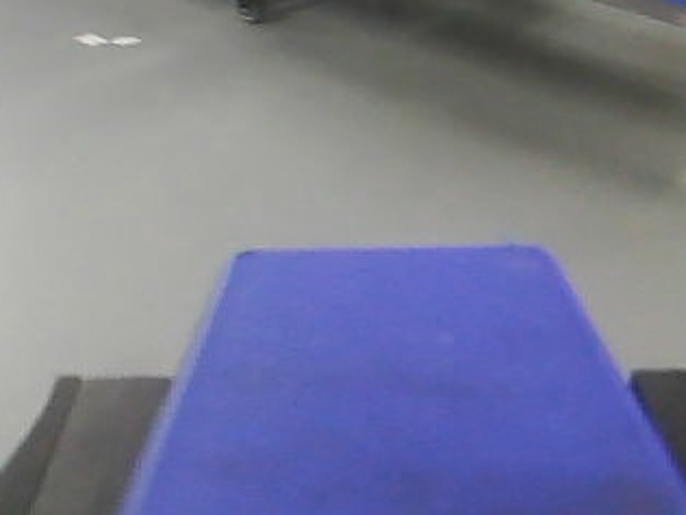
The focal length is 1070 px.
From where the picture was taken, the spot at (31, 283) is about 1.81 meters away.
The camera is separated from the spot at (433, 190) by 2.08 meters.
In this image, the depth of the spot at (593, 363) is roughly 0.10 meters.
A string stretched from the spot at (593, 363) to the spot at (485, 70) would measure 2.53 meters.
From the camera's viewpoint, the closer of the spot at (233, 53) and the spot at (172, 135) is the spot at (172, 135).
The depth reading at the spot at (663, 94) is 2.47 meters.
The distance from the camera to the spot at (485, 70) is 2.56 meters.
